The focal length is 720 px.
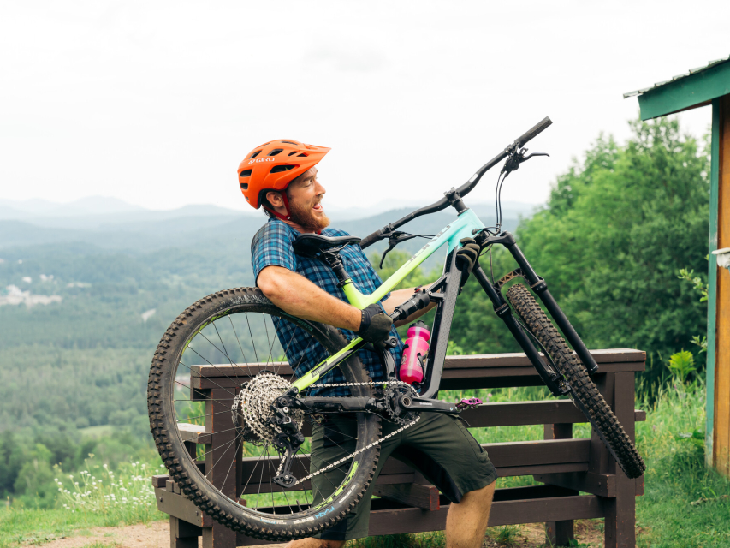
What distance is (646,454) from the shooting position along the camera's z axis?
5.77m

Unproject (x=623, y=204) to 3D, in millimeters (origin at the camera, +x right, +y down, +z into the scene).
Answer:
(11594, -3129, 32504)

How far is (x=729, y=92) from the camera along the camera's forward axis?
5.34m

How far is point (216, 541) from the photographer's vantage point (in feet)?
10.2

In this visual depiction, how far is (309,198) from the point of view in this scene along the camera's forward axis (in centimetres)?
275

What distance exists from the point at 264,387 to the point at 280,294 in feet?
1.23

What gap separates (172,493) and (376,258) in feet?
97.7

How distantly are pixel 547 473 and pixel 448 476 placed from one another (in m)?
1.36

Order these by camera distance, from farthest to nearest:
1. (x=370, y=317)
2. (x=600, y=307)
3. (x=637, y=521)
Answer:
(x=600, y=307), (x=637, y=521), (x=370, y=317)

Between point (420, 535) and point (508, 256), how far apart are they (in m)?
33.1

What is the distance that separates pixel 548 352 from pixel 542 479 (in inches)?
61.3

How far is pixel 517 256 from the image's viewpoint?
9.93 ft

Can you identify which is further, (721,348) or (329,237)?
(721,348)

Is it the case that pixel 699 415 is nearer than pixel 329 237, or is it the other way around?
pixel 329 237

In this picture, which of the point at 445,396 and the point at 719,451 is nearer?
the point at 719,451

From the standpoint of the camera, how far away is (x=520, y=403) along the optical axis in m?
3.85

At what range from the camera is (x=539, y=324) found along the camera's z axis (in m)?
3.03

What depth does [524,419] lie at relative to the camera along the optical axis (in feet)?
12.6

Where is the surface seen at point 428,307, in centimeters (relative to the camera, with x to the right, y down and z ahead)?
(26, 14, 298)

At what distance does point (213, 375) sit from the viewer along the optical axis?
3.07 meters

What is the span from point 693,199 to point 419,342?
31.4 m

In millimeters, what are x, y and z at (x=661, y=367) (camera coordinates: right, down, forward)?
(11359, 3596, 27800)

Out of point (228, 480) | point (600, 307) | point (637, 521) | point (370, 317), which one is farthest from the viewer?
point (600, 307)
